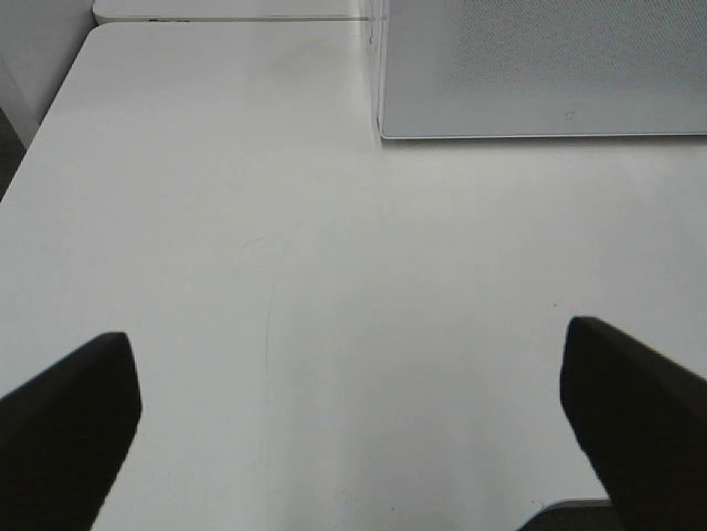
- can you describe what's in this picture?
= a mostly bare, pale surface with a few faint scratches and specks fills the view. a light grey panel with a patch of tiny holes stands at the top right, and two dark gripper fingers poke in from the lower left and right. there's also a dark rounded shape at the bottom edge, near the right finger.
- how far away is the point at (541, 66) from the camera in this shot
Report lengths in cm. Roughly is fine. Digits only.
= 48
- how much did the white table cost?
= i can't tell what it cost from a photo.
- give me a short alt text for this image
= a gripper's view of a nearly empty white surface with a grey perforated panel at the back.
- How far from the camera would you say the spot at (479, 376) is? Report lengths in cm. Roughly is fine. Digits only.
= 38
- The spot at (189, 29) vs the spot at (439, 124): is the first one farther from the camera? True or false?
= true
